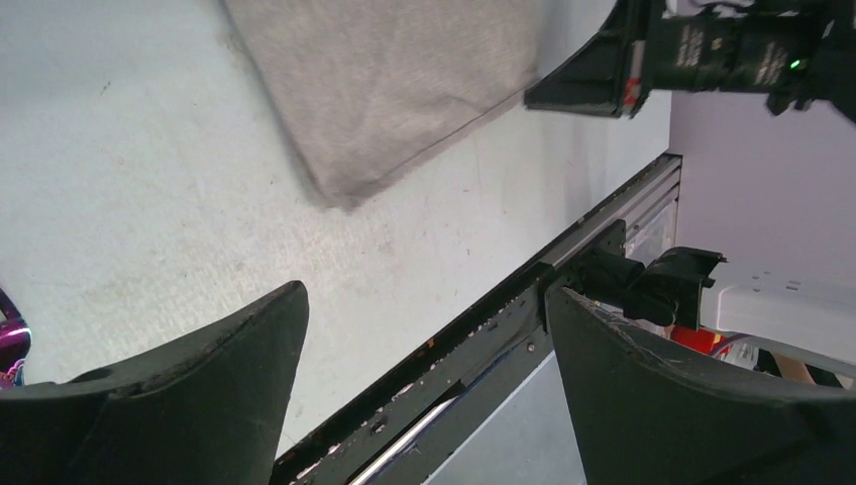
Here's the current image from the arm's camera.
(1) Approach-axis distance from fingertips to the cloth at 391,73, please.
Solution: 0.204 meters
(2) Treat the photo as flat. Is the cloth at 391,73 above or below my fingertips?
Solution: Above
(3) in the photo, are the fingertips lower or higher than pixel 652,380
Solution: Higher
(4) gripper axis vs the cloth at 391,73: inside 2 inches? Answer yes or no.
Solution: Yes
